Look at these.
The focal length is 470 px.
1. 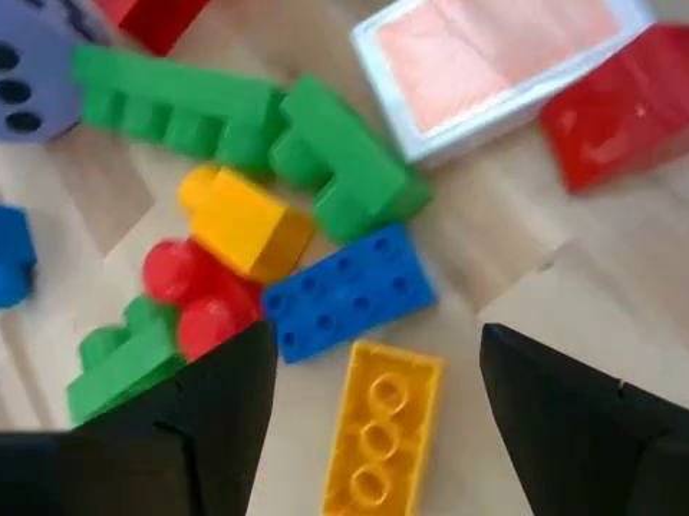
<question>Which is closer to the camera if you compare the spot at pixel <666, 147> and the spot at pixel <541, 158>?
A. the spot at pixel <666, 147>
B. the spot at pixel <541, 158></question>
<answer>A. the spot at pixel <666, 147></answer>
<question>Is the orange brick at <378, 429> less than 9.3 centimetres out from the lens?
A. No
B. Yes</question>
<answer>A. No</answer>
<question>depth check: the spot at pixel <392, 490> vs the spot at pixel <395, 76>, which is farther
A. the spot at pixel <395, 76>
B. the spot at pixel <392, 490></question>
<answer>A. the spot at pixel <395, 76></answer>
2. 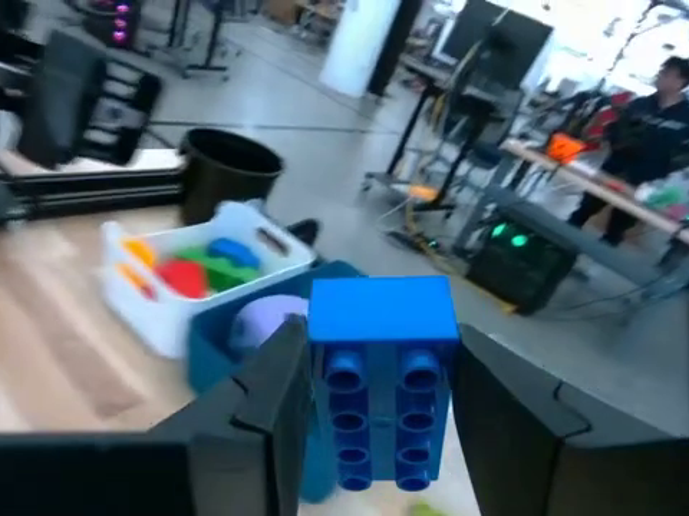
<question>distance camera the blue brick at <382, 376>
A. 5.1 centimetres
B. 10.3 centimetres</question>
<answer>B. 10.3 centimetres</answer>
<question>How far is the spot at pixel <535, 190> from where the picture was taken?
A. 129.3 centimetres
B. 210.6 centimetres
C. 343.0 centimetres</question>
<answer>C. 343.0 centimetres</answer>
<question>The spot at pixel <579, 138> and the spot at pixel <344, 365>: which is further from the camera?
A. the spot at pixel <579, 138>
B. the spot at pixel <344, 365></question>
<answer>A. the spot at pixel <579, 138></answer>
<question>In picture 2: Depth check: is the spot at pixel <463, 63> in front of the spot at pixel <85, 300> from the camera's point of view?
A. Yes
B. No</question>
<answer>B. No</answer>
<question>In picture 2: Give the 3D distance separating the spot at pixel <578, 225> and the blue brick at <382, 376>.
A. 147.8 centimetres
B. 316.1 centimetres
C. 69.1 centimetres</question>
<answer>B. 316.1 centimetres</answer>
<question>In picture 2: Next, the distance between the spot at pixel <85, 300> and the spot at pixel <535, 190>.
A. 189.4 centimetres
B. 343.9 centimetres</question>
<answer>B. 343.9 centimetres</answer>
